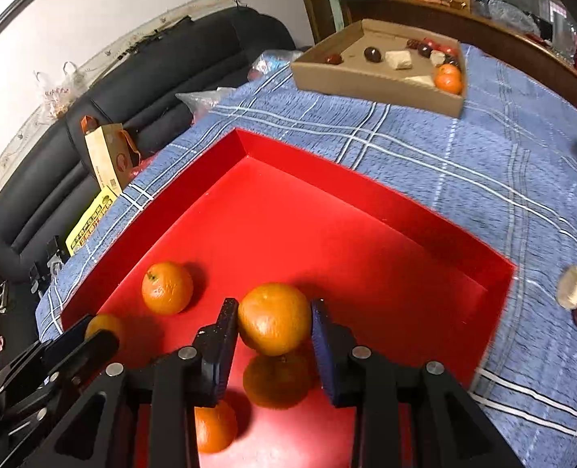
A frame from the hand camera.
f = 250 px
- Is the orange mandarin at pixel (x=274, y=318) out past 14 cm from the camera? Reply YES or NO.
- NO
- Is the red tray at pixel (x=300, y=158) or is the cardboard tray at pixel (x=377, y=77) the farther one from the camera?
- the cardboard tray
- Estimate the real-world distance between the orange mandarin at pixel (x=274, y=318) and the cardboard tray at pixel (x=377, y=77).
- about 24 cm
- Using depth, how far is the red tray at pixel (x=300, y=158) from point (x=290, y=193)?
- about 3 cm
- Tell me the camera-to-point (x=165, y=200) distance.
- about 18 cm
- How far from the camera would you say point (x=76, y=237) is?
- about 53 cm
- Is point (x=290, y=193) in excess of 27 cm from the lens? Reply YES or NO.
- NO
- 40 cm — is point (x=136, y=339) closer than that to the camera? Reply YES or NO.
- YES
